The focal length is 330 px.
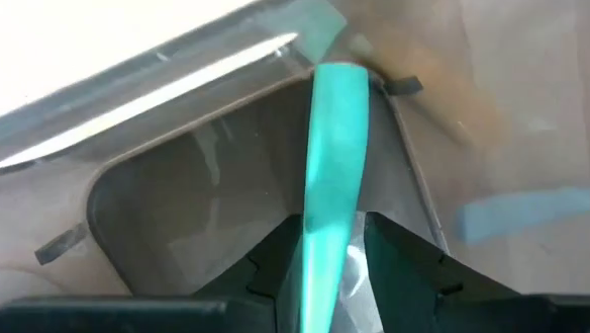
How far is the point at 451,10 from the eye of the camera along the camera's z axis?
0.116 m

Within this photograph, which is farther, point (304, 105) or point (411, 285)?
point (304, 105)

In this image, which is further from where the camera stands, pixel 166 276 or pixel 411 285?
pixel 166 276

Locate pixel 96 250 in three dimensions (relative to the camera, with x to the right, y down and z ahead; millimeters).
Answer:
(-73, 31, 121)

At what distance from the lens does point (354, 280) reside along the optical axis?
5.31 inches

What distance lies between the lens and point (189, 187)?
120mm

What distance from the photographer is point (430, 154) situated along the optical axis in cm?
12.7

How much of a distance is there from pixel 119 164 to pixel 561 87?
17.1cm

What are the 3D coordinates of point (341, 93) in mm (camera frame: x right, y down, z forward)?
(15, -23, 103)

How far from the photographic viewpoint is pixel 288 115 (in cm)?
11.8

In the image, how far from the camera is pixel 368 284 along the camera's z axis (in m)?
0.136

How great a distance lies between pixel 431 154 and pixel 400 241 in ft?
0.193

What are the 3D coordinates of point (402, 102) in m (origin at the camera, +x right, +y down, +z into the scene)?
(0.040, -0.024, 0.121)

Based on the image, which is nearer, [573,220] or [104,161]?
[104,161]

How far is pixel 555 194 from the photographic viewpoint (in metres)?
0.138

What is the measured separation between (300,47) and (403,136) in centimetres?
5.1

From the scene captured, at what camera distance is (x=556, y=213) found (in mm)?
140

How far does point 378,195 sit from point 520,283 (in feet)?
0.282

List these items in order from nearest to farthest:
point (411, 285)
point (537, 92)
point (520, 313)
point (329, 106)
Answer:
point (520, 313)
point (411, 285)
point (329, 106)
point (537, 92)

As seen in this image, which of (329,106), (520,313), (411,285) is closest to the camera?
(520,313)

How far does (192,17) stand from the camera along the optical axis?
0.107 m

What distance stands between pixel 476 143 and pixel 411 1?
0.060 meters

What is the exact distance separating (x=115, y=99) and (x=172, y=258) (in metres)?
0.061
